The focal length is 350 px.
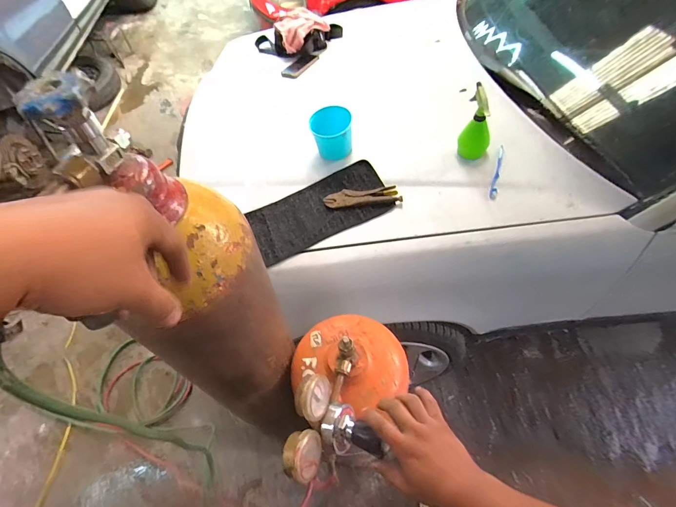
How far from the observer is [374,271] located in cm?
94.9

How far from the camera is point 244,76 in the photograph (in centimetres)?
137.7

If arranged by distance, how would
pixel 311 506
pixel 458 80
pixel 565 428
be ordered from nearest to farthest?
pixel 458 80 → pixel 311 506 → pixel 565 428

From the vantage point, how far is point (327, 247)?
0.93 m

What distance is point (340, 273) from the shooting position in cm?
96.3

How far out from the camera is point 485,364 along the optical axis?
59.72 inches

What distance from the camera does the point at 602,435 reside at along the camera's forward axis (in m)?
1.41

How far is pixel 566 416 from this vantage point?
1.44 meters

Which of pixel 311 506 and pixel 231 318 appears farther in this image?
pixel 311 506

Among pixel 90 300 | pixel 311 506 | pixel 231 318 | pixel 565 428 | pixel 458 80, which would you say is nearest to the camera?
pixel 90 300

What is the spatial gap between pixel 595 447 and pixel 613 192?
1039mm

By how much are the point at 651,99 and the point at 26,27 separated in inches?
113.93

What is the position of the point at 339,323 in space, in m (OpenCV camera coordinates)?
(0.004, 0.153, 0.761)

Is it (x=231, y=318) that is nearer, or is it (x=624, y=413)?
(x=231, y=318)

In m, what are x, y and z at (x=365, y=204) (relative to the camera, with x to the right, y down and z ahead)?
(0.073, -0.133, 0.950)

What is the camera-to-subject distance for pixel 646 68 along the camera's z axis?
1.05 m

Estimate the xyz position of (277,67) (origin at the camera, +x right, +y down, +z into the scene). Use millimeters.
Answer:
(-233, -719, 1357)

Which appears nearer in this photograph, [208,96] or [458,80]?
[458,80]

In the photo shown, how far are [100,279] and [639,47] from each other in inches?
62.79

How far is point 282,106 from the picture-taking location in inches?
47.56

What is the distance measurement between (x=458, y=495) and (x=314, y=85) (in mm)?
1204

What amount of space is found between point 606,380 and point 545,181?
1202 mm

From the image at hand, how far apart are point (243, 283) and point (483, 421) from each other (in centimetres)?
136.1
